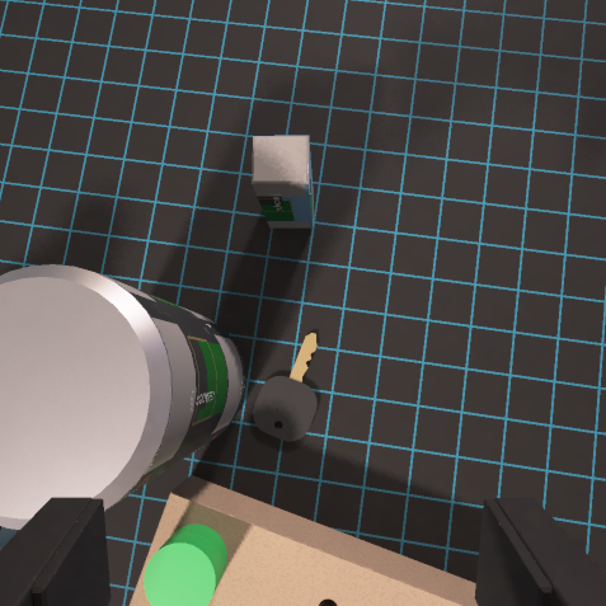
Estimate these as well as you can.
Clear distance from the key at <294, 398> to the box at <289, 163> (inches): 2
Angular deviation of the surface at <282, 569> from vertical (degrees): 90
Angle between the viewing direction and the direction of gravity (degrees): 8
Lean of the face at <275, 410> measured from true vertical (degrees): 90
